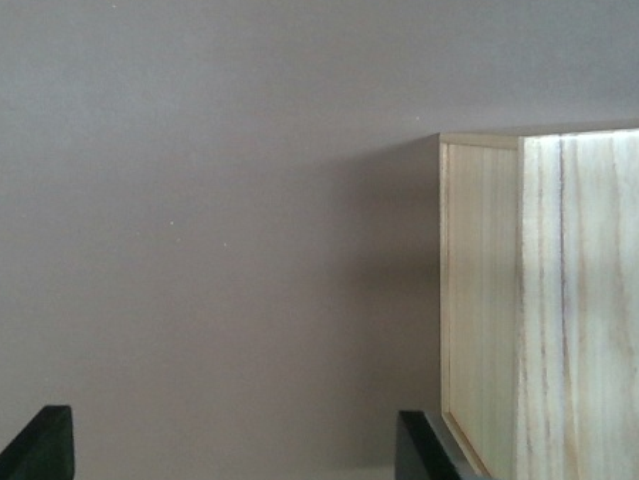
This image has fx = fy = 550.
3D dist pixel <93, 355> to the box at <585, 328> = 20.7 inches.
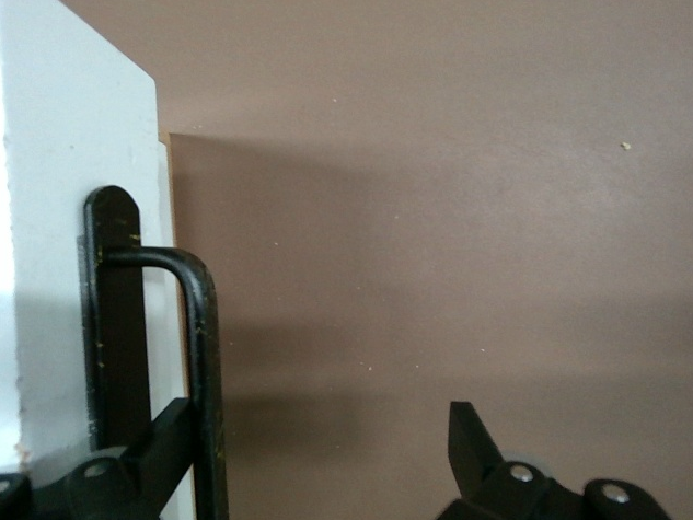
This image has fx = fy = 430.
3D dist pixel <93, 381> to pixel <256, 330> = 6.4 inches.
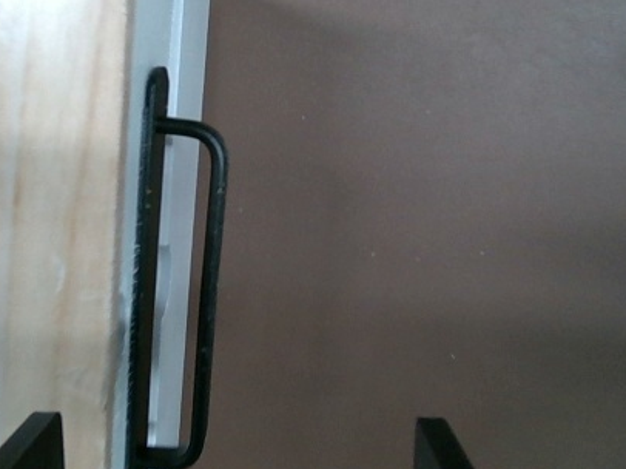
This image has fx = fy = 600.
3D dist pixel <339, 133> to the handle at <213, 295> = 7.1 inches.
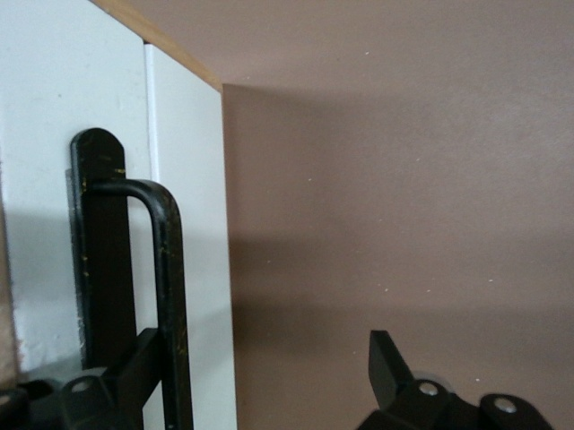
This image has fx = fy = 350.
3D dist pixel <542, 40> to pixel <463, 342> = 9.0 inches.
